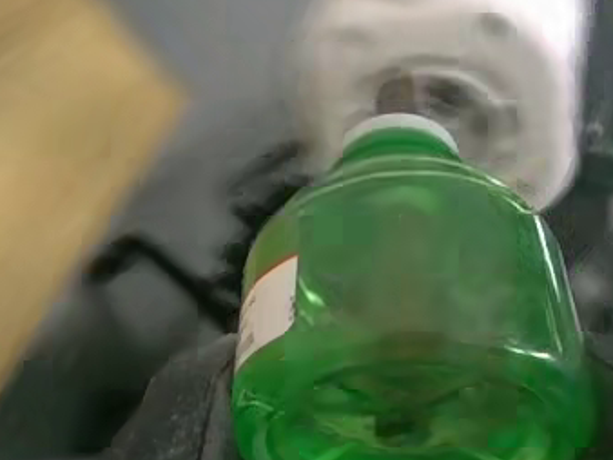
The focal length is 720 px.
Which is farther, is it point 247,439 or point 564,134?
point 564,134

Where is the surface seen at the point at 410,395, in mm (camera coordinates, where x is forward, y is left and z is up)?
(73, -11, -17)

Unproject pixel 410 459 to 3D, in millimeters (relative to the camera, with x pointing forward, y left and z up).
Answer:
(81, -12, -27)

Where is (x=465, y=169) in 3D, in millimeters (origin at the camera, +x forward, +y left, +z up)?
(91, -20, 8)

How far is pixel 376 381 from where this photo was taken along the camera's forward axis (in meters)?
0.07

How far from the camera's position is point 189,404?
2.93 inches

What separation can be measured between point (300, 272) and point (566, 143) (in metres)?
0.07

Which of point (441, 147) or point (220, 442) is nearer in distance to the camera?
point (220, 442)

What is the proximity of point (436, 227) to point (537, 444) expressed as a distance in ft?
0.09

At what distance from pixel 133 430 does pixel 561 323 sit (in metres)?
0.05

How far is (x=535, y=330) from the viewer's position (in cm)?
7.3

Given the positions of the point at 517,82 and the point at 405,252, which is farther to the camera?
the point at 517,82

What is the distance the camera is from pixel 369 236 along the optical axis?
0.08 m

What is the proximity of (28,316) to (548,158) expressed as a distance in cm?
27.1

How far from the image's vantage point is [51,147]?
40.4 centimetres

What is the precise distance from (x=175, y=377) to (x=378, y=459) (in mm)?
25

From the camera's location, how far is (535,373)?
0.233 feet

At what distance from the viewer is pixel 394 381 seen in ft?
0.23

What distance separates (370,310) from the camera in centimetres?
7.3

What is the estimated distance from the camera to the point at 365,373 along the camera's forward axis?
7.1cm
